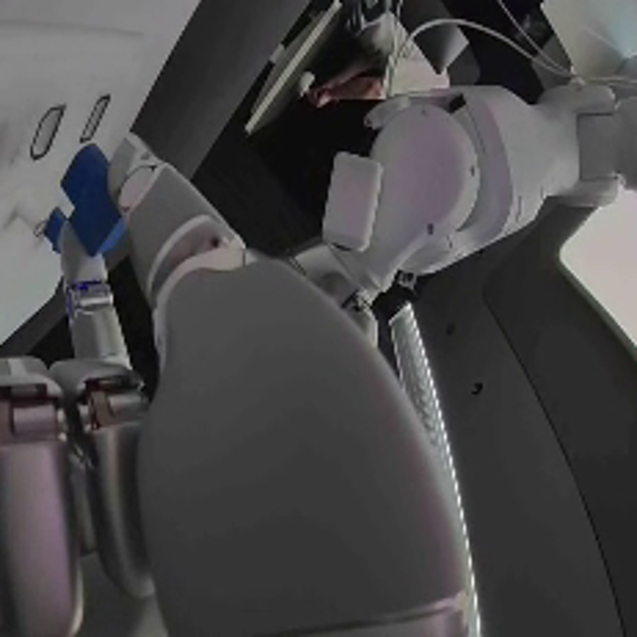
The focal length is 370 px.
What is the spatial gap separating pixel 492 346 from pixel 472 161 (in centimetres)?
258.5

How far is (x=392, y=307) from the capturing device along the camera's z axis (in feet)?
12.138

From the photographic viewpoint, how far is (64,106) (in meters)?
0.116

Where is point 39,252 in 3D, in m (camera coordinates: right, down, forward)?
(-0.185, -0.038, 0.199)

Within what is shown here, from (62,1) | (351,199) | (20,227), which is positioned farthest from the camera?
(351,199)

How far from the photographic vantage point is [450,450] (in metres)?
2.315

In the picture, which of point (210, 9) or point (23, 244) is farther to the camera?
point (210, 9)

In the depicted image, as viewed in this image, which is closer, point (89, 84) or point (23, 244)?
point (89, 84)

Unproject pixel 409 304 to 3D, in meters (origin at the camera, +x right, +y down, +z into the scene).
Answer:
(0.873, -0.103, 3.606)

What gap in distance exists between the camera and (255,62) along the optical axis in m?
0.467

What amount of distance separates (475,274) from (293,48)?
7.308 ft

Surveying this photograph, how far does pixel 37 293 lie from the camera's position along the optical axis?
0.240 metres

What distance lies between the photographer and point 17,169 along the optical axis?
0.109 metres

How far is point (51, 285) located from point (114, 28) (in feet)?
0.744

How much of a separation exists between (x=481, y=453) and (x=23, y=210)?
2.433 meters

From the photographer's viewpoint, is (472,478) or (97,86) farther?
(472,478)

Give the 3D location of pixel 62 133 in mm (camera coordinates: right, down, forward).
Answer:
(-107, -68, 126)

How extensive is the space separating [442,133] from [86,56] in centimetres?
21.0

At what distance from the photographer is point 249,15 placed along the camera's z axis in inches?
12.13

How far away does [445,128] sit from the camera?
0.770ft

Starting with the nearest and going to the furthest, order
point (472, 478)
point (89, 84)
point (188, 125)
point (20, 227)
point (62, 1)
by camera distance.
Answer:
point (62, 1) < point (89, 84) < point (20, 227) < point (188, 125) < point (472, 478)

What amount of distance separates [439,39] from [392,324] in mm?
2538

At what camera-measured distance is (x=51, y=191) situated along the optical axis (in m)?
0.163
